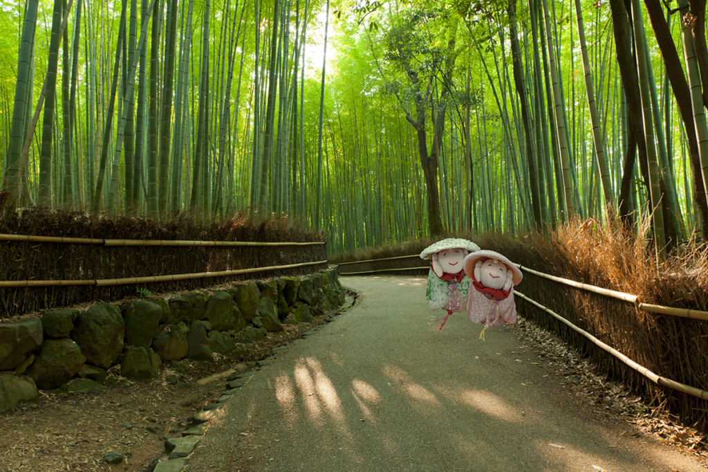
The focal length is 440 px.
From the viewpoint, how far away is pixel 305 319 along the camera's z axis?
4715 mm

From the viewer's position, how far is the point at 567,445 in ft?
5.50

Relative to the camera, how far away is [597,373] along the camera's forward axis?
2363 millimetres

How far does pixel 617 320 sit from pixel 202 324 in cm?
260

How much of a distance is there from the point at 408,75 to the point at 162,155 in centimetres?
628

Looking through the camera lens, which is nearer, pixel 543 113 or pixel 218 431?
pixel 218 431

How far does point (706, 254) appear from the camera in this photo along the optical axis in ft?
6.02

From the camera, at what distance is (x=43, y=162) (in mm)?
2896

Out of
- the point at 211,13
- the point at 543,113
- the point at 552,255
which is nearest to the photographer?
the point at 552,255

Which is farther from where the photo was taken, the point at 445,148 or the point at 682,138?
the point at 445,148

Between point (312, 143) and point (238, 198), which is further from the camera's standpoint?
point (312, 143)

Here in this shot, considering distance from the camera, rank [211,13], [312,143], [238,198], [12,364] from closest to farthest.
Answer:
[12,364] → [211,13] → [238,198] → [312,143]

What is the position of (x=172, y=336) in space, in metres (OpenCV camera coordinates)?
(-1.18, 0.65, 2.84)

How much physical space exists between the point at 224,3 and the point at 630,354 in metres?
5.46

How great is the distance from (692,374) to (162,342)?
2.74 metres

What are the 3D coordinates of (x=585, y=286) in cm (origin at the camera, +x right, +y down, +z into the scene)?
(128, 28, 241)

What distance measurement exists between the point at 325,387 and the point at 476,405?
0.85 meters

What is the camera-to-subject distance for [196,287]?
11.1 feet

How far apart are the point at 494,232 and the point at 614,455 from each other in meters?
4.42

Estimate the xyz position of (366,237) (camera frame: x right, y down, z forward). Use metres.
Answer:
(0.37, 0.05, 12.50)

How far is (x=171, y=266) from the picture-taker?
315cm

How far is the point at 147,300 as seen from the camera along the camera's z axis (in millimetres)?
2799

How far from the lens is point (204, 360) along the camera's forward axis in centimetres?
302
